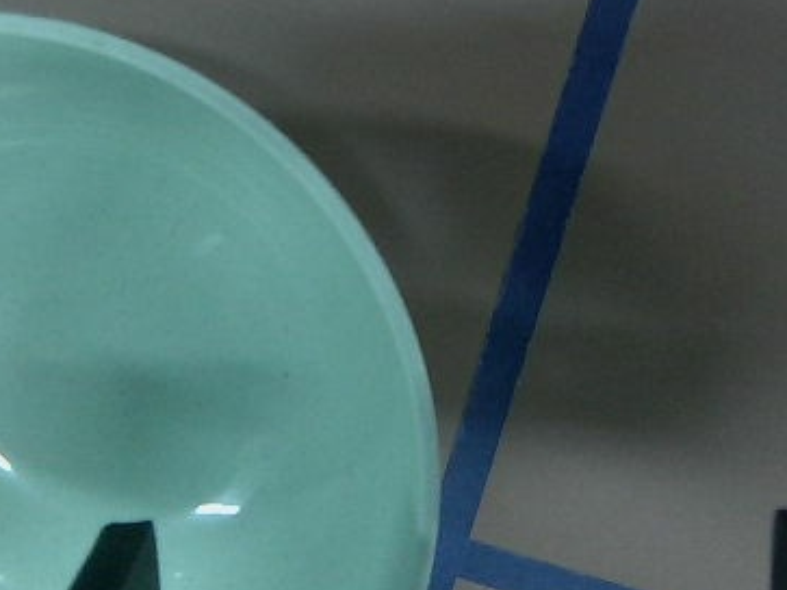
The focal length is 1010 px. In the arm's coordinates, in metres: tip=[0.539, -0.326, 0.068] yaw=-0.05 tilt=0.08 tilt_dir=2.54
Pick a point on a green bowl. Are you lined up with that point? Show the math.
Green bowl: pixel (20, 293)
Spot straight below the gripper: (458, 417)
Error right in the picture ~ -0.093 m
Error up in the picture ~ 0.030 m
Picture right, in the arm's axes = (cos(yaw), sin(yaw)) = (cos(-0.05), sin(-0.05)) = (0.999, -0.050)
Picture up, in the arm's axes = (-sin(yaw), cos(yaw)) = (0.050, 0.999)
Move = error right * picture right + error up * picture up = -0.093 * (0.999, -0.050) + 0.030 * (0.050, 0.999) = (-0.091, 0.035) m
New position = tip + move = (0.539, -0.326) + (-0.091, 0.035) = (0.448, -0.291) m
Distance to move = sqrt((-0.091)**2 + 0.035**2) = 0.097 m
Lined up (within 0.02 m)? 0.097 >= 0.02, so no
